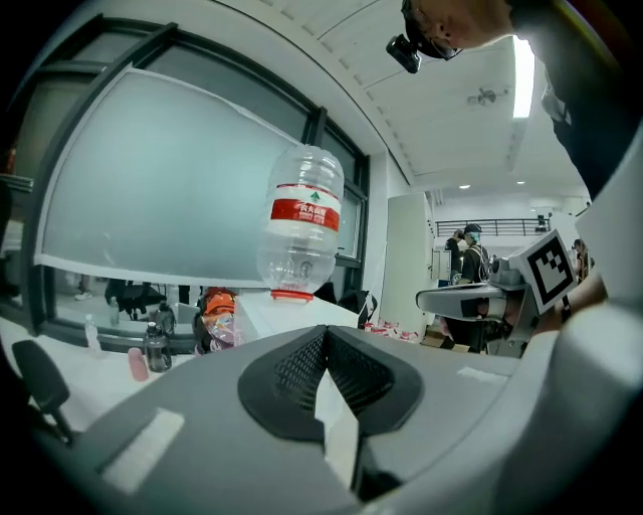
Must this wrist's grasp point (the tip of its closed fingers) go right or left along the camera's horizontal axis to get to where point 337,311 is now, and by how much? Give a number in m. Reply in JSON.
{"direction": "right", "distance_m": 0.028}

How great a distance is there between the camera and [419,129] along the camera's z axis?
1.427m

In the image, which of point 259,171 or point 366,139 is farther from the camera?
point 366,139

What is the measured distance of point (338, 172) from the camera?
0.406 meters

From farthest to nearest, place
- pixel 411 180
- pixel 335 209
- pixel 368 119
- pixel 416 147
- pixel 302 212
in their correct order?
pixel 411 180, pixel 416 147, pixel 368 119, pixel 335 209, pixel 302 212

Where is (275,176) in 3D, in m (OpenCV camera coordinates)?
(-0.130, -0.214, 0.376)

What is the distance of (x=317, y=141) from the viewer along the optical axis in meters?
1.123

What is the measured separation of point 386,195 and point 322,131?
960mm

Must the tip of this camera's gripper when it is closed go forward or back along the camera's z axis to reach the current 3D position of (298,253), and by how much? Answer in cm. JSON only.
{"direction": "forward", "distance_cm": 24.0}

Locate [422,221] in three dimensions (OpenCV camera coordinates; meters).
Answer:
(0.957, -0.322, 1.300)

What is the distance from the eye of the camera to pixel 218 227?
761 millimetres

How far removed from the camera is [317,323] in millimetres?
315

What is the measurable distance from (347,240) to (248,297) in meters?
1.311

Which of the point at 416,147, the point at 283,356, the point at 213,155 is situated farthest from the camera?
the point at 416,147

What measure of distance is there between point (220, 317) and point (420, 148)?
2927mm

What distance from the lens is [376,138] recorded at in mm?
1507

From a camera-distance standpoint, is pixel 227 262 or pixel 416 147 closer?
pixel 227 262

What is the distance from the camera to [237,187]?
32.12 inches

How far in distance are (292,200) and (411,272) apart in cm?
135.6

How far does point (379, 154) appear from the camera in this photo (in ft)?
5.646

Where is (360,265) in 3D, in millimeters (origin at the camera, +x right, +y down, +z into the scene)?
(411, 111, 1666)

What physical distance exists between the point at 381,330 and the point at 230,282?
111.1 cm

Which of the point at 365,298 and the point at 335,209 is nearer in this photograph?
the point at 335,209

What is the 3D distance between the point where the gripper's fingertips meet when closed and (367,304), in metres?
1.256

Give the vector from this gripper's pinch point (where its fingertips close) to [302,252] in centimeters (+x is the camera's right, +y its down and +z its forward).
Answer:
(-5.6, -5.8, 24.2)

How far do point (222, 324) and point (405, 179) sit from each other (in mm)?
2991

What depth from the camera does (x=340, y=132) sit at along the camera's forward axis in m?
1.457
